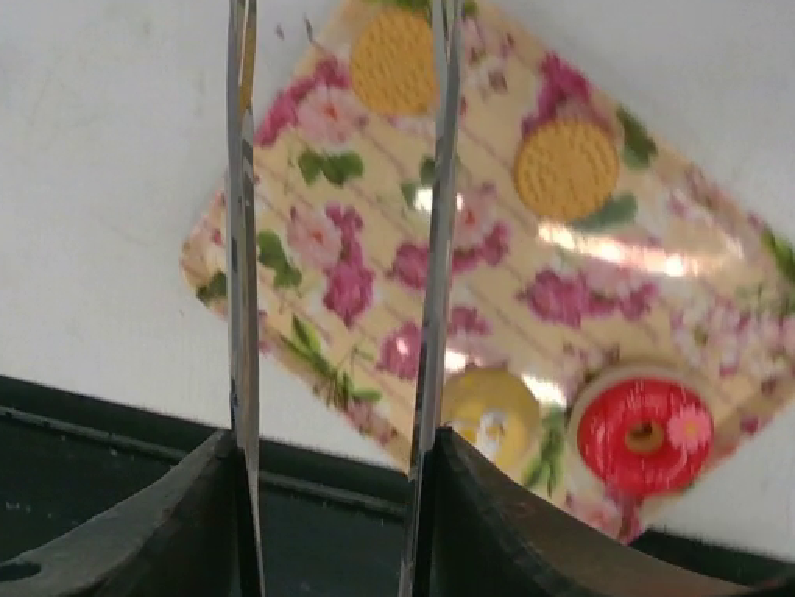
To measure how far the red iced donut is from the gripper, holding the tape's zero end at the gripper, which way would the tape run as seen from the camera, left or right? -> Right
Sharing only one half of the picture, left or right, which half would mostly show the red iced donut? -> Right
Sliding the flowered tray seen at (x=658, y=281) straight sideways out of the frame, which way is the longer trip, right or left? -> Left
